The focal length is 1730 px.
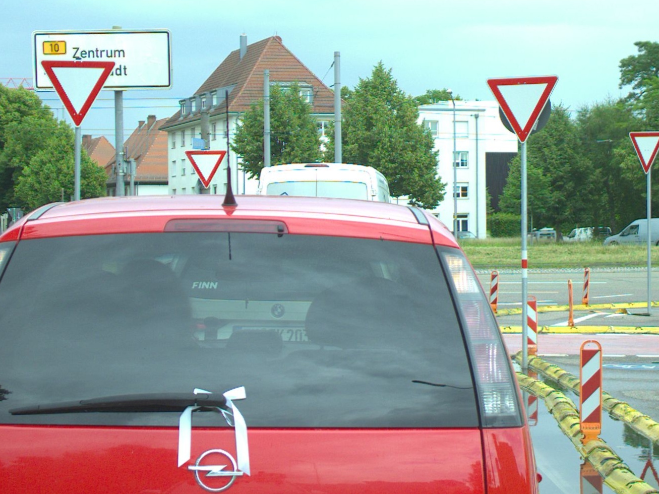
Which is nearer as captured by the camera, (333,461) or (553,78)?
(333,461)

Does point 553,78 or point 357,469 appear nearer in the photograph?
point 357,469

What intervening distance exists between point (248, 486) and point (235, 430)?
13cm

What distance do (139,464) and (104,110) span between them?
607 inches

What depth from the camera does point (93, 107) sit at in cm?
1902

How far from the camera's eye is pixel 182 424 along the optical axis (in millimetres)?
3862

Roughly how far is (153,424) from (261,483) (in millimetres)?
284

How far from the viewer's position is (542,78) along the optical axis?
753 inches

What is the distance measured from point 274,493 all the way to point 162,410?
1.05 feet

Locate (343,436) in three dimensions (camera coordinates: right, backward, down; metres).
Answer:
(0.03, -3.95, 0.43)

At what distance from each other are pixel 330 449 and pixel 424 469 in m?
0.22

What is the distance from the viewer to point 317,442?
3922 millimetres

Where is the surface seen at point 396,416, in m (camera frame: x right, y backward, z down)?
(0.16, -3.99, 0.39)

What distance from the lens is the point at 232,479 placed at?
151 inches

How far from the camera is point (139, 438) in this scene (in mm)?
3957

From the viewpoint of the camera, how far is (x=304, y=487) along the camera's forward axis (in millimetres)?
3888

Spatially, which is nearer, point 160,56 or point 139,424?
point 139,424

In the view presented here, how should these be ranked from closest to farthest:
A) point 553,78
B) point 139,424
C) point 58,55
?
point 139,424 < point 553,78 < point 58,55

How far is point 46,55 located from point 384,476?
63.5 ft

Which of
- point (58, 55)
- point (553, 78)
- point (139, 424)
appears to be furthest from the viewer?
point (58, 55)

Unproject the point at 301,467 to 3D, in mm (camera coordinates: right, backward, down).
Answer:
(-63, -3902, 494)

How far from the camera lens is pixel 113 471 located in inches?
154

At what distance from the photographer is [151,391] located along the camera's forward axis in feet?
12.7
